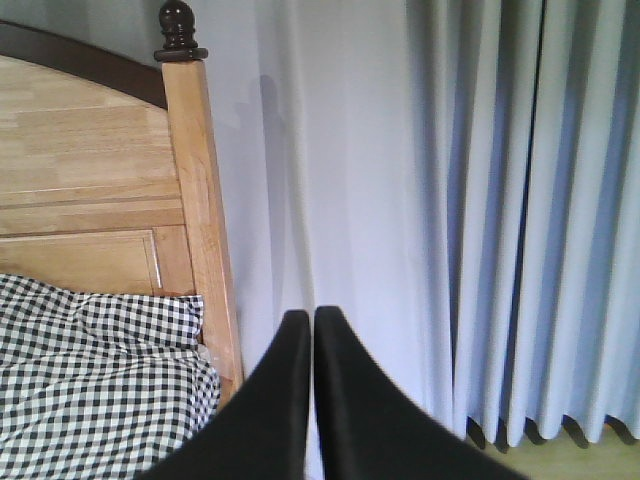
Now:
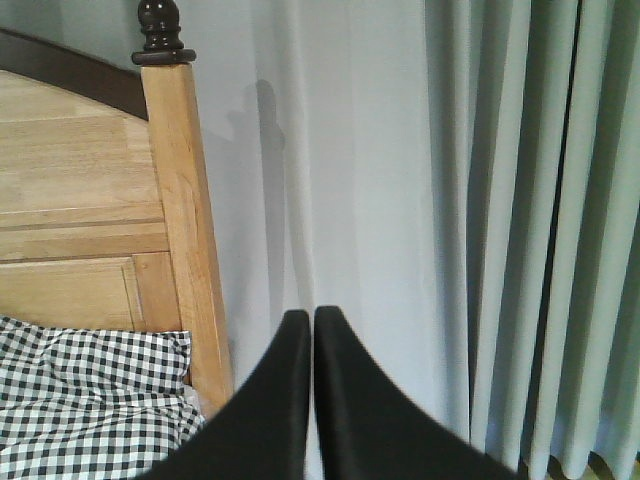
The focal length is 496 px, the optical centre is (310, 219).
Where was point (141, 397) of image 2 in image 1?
[161, 350]
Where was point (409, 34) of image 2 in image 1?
[394, 35]
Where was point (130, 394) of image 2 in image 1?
[151, 348]
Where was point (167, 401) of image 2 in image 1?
[184, 354]
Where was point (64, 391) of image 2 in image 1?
[95, 344]
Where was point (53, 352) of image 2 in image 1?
[84, 312]
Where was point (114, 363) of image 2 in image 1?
[137, 322]
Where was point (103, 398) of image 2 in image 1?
[128, 351]
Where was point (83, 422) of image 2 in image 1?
[113, 367]
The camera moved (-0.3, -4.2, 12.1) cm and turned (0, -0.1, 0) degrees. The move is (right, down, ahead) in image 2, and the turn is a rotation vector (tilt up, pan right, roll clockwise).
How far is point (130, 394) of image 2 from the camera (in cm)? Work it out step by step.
Same point in image 1: (151, 348)
Lens distortion: small
With the camera's turn undone = (151, 348) rotated by (0, 0.1, 0) degrees = (152, 348)
Parallax in y = 348 - 394 = -46 px
Pixels from centre = 348 - 219 = 129 px
Depth = (focal length · move down - pixels from centre · move ahead) / parallax = (496 · (-4.2) - 129 · 12.1) / (-46) = (-2083.2 - 1560.9) / (-46) = -3644.1 / (-46) = 79.2 cm
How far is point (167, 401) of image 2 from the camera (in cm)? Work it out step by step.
Same point in image 1: (184, 354)
Lens distortion: small
With the camera's turn undone = (184, 354) rotated by (0, 0.1, 0) degrees = (185, 354)
Parallax in y = 354 - 401 = -47 px
Pixels from centre = 354 - 219 = 135 px
Depth = (focal length · move down - pixels from centre · move ahead) / parallax = (496 · (-4.2) - 135 · 12.1) / (-47) = (-2083.2 - 1633.5) / (-47) = -3716.7 / (-47) = 79.1 cm
